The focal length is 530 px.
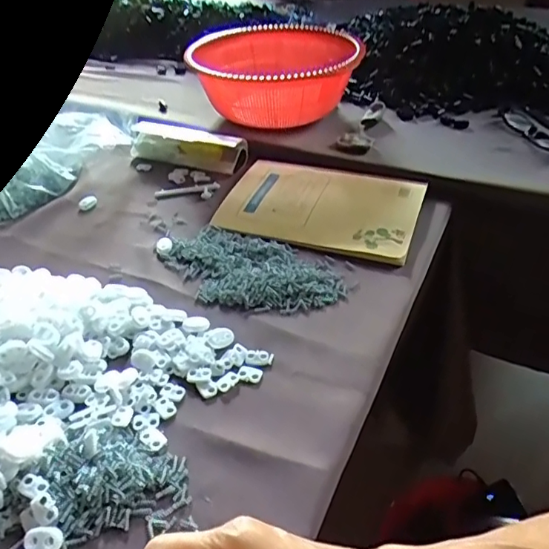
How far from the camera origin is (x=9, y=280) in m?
0.495

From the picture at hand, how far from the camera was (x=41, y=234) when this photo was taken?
0.584m

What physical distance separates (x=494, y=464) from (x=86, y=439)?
720mm

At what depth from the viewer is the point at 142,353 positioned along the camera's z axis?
42.1 cm

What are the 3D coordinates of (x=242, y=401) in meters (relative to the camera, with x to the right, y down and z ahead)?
(-0.024, 0.094, 0.393)

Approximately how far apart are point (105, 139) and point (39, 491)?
447 millimetres

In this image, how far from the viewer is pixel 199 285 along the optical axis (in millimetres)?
497

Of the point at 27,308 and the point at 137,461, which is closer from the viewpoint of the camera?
the point at 137,461

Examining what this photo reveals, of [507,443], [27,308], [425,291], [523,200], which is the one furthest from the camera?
[507,443]

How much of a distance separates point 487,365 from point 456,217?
27.6cm

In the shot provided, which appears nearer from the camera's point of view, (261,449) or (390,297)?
(261,449)

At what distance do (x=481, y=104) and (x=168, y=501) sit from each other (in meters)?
0.673

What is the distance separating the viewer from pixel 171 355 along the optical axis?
424 mm

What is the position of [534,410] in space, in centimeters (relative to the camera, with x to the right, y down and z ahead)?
(38.9, 20.4, 80.0)

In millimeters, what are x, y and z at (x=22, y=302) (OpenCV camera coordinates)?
(-211, 23, 449)

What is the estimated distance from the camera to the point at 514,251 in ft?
2.063

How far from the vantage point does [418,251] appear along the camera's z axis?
0.520 m

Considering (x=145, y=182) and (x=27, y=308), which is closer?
(x=27, y=308)

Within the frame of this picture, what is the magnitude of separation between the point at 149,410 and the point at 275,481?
107mm

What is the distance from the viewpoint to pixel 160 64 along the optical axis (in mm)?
980

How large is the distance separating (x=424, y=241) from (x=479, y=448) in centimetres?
48.6

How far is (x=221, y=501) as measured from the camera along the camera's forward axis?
335 mm

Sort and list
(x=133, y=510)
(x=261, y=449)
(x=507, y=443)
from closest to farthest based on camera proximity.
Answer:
(x=133, y=510)
(x=261, y=449)
(x=507, y=443)
